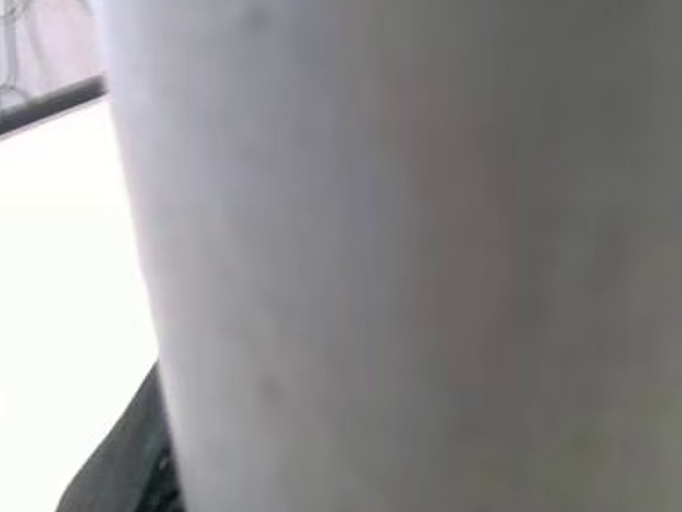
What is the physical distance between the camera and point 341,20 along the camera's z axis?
4.6cm

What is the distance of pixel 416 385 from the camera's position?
5.6 cm

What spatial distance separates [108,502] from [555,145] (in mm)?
47

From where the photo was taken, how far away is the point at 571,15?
0.044 metres

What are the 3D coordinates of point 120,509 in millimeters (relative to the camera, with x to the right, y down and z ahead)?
(-19, 22, 62)

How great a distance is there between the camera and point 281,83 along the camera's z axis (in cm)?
4.8

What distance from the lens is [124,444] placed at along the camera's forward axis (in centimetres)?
6.7

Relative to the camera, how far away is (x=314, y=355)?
56 mm

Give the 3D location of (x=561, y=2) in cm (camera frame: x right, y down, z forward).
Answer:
(1.3, -1.5, 4.4)

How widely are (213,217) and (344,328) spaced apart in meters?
0.013

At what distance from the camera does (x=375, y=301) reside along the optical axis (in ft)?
0.175

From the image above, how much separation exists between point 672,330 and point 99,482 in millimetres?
50

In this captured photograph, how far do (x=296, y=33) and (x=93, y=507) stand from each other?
0.044 meters

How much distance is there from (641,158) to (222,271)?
0.031 metres

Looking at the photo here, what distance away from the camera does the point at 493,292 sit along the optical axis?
0.052 metres

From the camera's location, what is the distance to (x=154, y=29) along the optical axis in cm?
5.1

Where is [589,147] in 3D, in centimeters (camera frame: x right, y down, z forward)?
(1.6, -0.7, 4.8)
